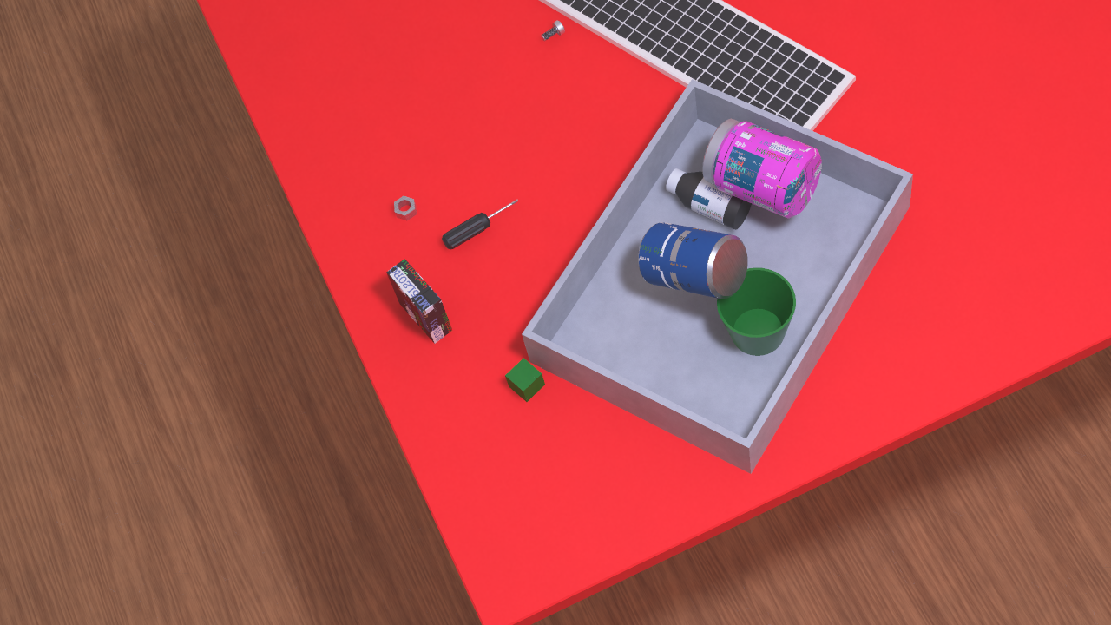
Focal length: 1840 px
Please estimate how far the surface at (871, 464) lies from the surface at (753, 520). (Unit: meters) No need to be exact. Tell me briefly.
It comes to 0.2 m.
the depth at the bolt @ (554, 30)? (Unit: meters) No need to be exact. Tell me briefly.
It's about 2.4 m away.
Where along the depth axis is the keyboard @ (718, 52), counting from the camera? (Unit: meters) No need to be exact. Tell me briefly.
About 2.4 m.
From the camera's point of view, is the bottle @ (707, 199) more than 4 m away?
no
